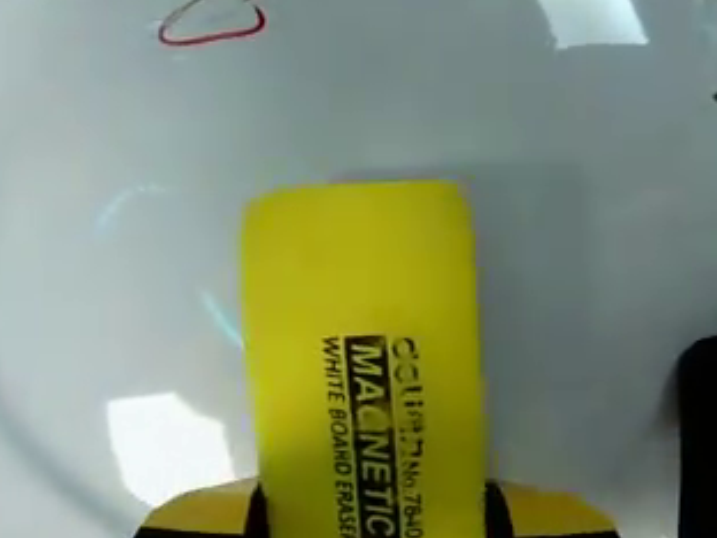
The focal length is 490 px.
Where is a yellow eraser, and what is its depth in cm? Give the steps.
Location: (357, 267)
Endpoints: (256, 423), (481, 408)
Apparent size = sqrt((481 - 256)^2 + (423 - 408)^2) = 225 px
Physical size ≈ 4.3 cm
Depth = focal length * physical size / apparent size = 490 * 4.3 / 225 = 9.4 cm
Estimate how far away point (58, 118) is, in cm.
13.0
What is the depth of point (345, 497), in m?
0.086
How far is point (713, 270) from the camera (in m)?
0.124
